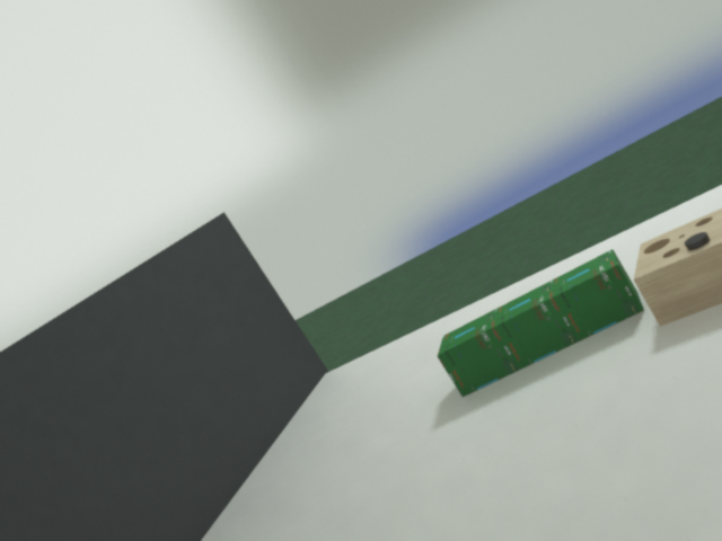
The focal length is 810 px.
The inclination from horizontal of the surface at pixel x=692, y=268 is 90 deg.
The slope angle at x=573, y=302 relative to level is 90 deg.
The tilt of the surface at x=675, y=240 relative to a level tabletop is 2 deg.
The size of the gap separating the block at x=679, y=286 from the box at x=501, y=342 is 19 mm.
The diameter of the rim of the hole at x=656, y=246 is 28 mm.
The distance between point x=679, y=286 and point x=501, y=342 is 194 mm.
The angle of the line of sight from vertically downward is 82 deg.
